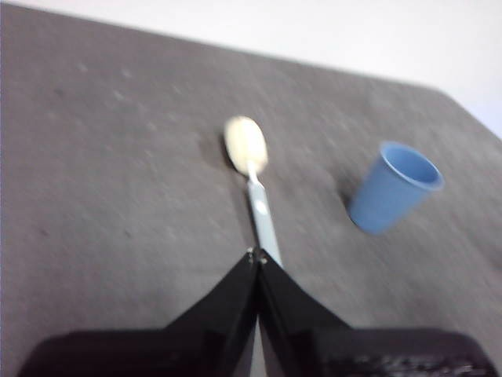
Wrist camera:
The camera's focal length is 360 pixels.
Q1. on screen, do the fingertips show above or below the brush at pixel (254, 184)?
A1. In the photo, the fingertips are below the brush at pixel (254, 184).

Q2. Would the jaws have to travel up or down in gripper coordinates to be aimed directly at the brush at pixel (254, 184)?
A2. It's down.

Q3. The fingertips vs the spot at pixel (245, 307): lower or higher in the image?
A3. The fingertips are higher in the image.

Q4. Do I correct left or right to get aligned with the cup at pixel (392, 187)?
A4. Right, no doubt.

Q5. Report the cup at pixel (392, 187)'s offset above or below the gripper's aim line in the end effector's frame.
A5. It's 7.8 cm down in the gripper's frame.

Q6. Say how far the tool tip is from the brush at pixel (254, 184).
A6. roughly 32.2 cm

